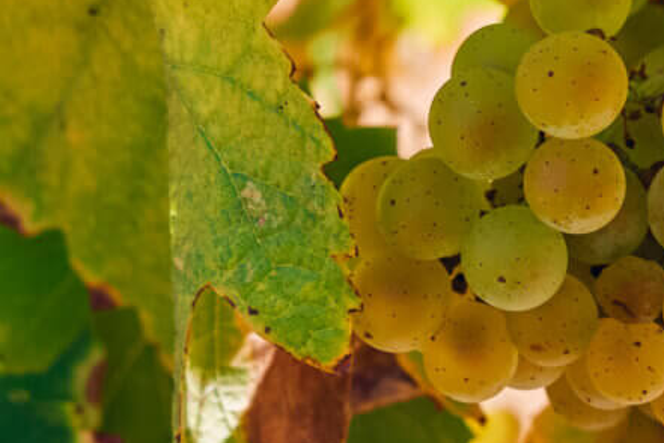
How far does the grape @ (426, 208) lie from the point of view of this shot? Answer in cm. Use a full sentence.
In camera coordinates, the grape @ (426, 208) has a depth of 28.6 centimetres.
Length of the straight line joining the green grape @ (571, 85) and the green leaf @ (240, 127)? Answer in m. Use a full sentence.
As the crow flies, the green grape @ (571, 85) to the green leaf @ (240, 127) is 0.045 metres.
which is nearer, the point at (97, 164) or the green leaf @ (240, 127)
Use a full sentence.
Of the point at (97, 164) and the green leaf @ (240, 127), the one in front from the camera's view is the green leaf @ (240, 127).
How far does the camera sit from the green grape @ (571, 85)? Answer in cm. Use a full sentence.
The z-distance from the camera to the green grape @ (571, 85) is 27.4 centimetres.
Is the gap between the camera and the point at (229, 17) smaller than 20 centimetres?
no
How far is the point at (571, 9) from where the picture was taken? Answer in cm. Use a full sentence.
The estimated depth of the point at (571, 9) from the camera is 29.3 centimetres.
